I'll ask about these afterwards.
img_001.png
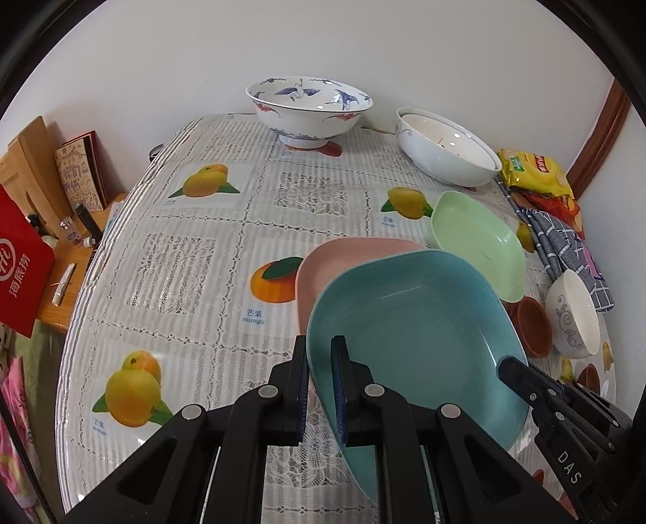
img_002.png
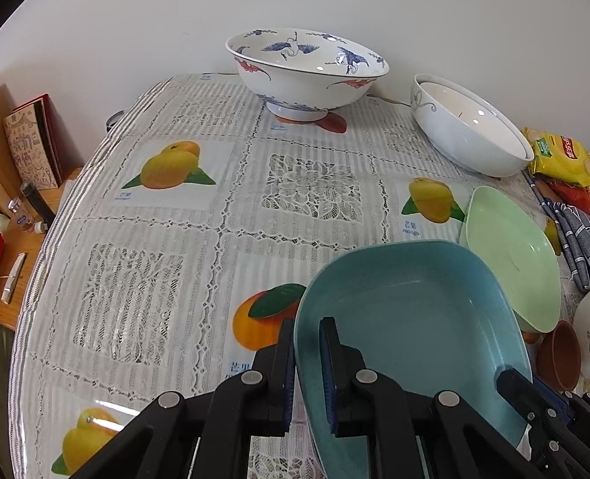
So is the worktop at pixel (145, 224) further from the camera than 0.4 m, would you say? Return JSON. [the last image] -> {"answer": false}
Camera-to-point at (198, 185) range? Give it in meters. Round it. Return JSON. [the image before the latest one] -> {"answer_m": 0.26}
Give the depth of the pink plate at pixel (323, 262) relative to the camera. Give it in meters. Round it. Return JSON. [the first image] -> {"answer_m": 0.20}
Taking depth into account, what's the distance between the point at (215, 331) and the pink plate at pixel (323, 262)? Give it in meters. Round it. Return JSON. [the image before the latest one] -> {"answer_m": 0.10}
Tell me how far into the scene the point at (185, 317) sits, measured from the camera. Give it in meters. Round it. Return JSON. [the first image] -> {"answer_m": 0.18}
